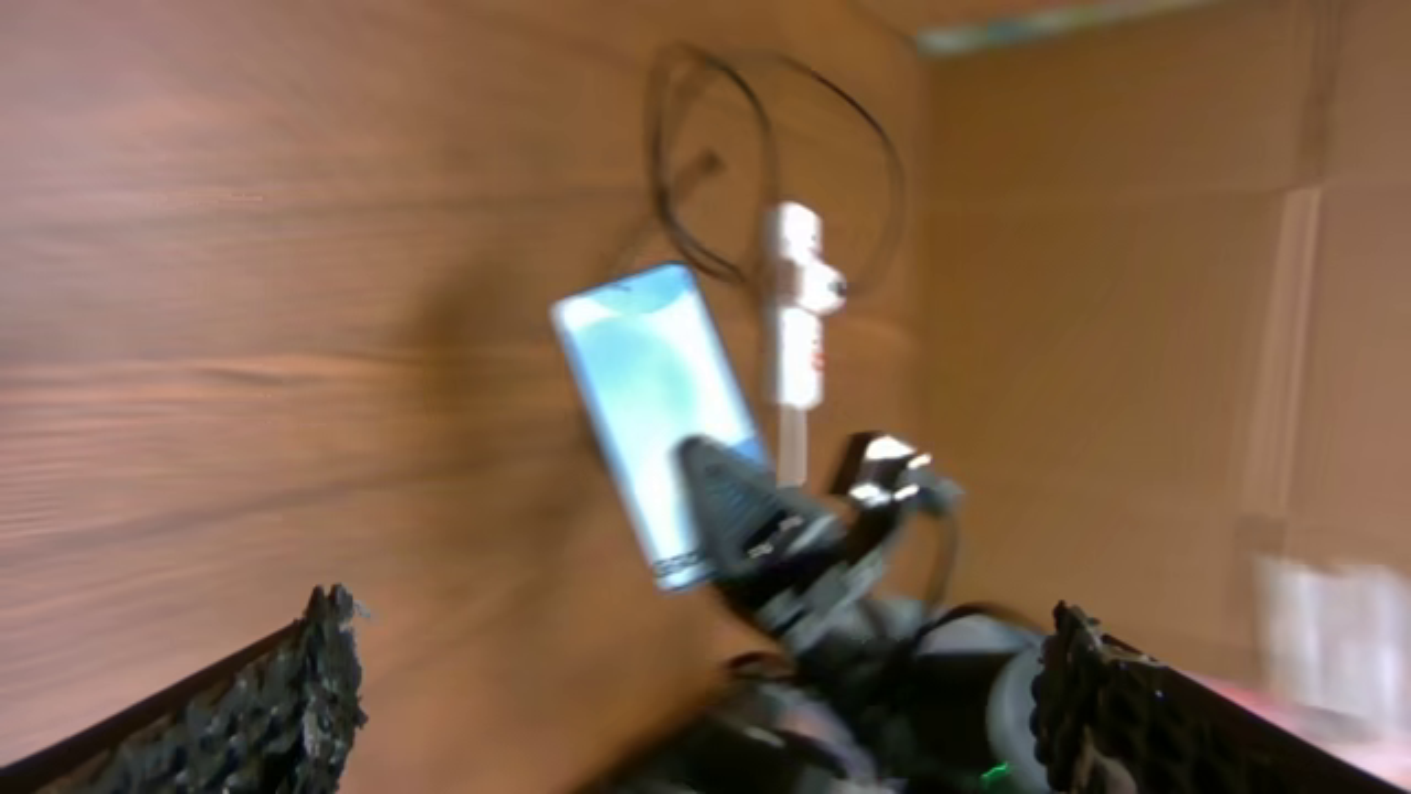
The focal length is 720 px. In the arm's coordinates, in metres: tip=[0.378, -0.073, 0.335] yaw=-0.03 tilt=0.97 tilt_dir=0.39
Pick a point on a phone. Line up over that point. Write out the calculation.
Phone: pixel (633, 327)
Where the gripper would land: (48, 414)
Gap right in the picture ≈ 0.203 m
Gap up in the picture ≈ 0.039 m
Picture right, in the arm's axes = (cos(yaw), sin(yaw)) = (cos(-0.03), sin(-0.03)) = (1.000, -0.030)
Picture up, in the arm's axes = (-sin(yaw), cos(yaw)) = (0.030, 1.000)
Move = gap right × picture right + gap up × picture up = 0.203 × (1.000, -0.030) + 0.039 × (0.030, 1.000) = (0.204, 0.033) m
New position = tip + move = (0.378, -0.073) + (0.204, 0.033) = (0.582, -0.040) m
Distance to move = √(0.204² + 0.033²) = 0.207 m
Lined up before moving (within 0.02 m)? 0.207 ≥ 0.02, so no
